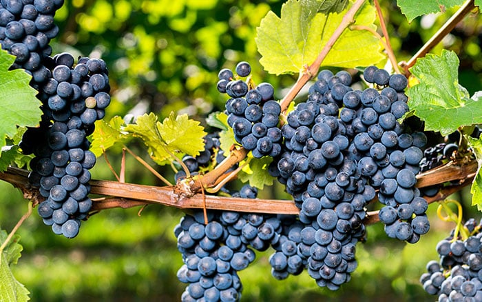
Camera distance of the grape bunch @ 325,182? (Unit: centimetres)
58.7 cm
Distance of the curled tendril from camera < 38 cm?
No
the depth at the grape leaf @ 168,136? (Unit: centimetres)
63.9 cm
If you measured straight from the curled tendril @ 453,218 to the grape leaf @ 168,136 with a ruler, what would you get? (Unit: centimetres)
24.9 cm
distance from camera to the sunlit leaf @ 108,135? (Unit: centimetres)
64.6 cm
is point 405,96 closer than 87 cm to the camera
Yes
How far away does point 192,141 sit from the point where this was shot? (Unit: centimetres)
64.4 cm
